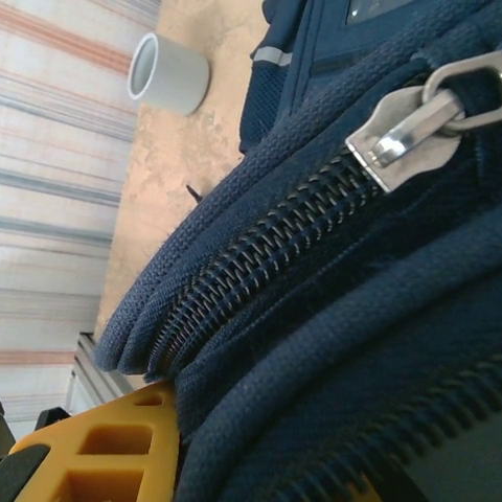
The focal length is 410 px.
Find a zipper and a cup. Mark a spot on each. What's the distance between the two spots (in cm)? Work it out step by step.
Zipper: pixel (410, 136), depth ≈ 5.7 cm
Cup: pixel (168, 75), depth ≈ 44.9 cm
Difference in the image plane ≈ 18.8 cm
Depth difference = 44.9 - 5.7 = 39.2 cm
Distance = √(difference in the image plane² + depth difference²) = √(18.8² + 39.2²) = 43.5 cm
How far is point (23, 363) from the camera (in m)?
0.717
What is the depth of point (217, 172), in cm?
44.7
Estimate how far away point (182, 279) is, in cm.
7.2
